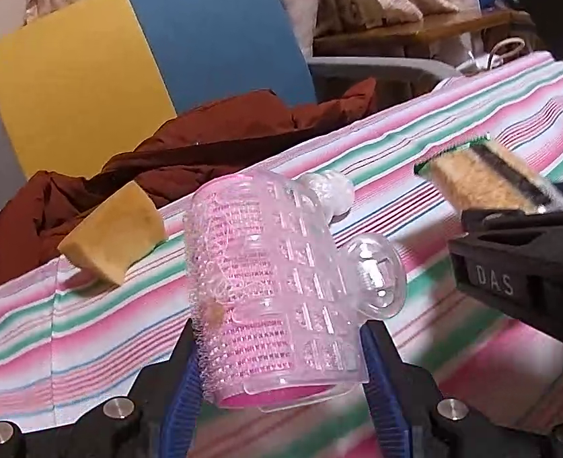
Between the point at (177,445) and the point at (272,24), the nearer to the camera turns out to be the point at (177,445).
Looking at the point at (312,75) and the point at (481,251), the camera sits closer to the point at (481,251).
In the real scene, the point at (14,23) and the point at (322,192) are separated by 1132 mm, point to point.
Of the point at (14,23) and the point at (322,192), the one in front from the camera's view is the point at (322,192).
